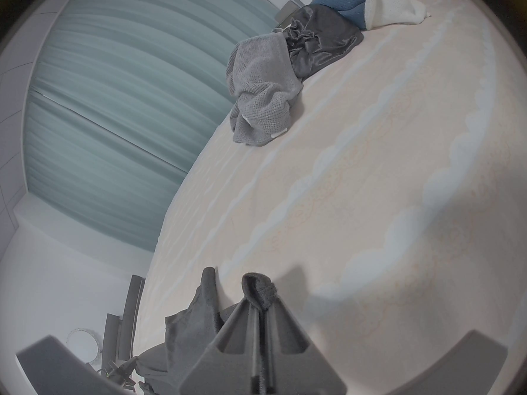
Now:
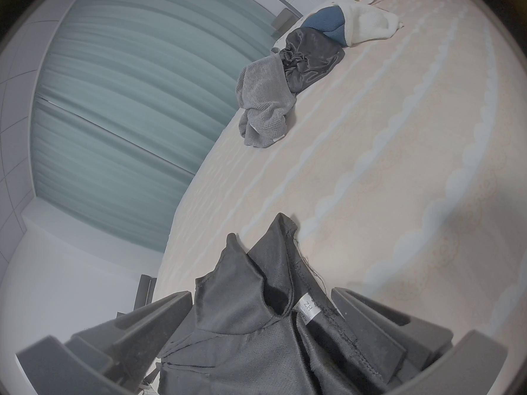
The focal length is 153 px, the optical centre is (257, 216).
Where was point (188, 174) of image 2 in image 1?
[181, 174]
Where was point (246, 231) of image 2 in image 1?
[227, 270]
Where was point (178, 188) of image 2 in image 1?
[170, 189]
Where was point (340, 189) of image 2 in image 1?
[398, 240]
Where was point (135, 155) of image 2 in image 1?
[126, 152]
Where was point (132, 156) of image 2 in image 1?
[123, 152]
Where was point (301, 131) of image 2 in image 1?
[313, 124]
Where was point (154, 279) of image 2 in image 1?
[143, 282]
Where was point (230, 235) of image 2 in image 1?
[206, 270]
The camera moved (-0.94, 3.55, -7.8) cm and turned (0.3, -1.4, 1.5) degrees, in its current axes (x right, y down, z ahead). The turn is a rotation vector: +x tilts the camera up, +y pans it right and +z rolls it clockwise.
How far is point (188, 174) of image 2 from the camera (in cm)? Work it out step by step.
Match in image 1: (181, 174)
Lens distortion: too large to triangulate
Depth by eye ≈ 148.9 cm
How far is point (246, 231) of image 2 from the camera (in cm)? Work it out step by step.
Match in image 1: (227, 270)
Lens distortion: small
With the camera's turn undone = (227, 270) rotated by (-0.3, 1.4, -1.5) degrees = (232, 271)
Shift in y = 271 - 231 = 40 px
Pixels from centre = 271 - 216 = 55 px
Depth = (focal length * move down - pixels from centre * move ahead) / shift = (153 * 3.55 - 55 * (-7.8)) / 40 = (543.15 - (-429)) / 40 = 972.15 / 40 = 24.3 cm
